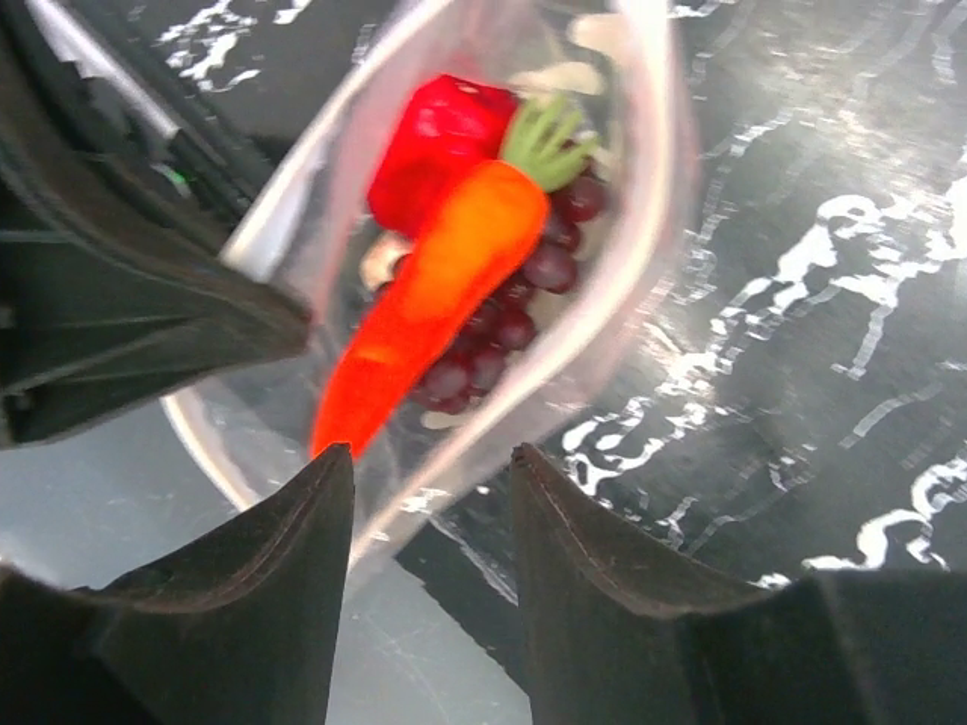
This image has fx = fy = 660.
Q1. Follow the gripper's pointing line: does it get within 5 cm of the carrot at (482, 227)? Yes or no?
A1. Yes

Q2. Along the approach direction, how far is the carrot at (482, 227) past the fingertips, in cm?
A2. 11.0 cm

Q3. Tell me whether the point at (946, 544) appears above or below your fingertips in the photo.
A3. Below

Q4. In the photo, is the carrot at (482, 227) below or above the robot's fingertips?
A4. Above

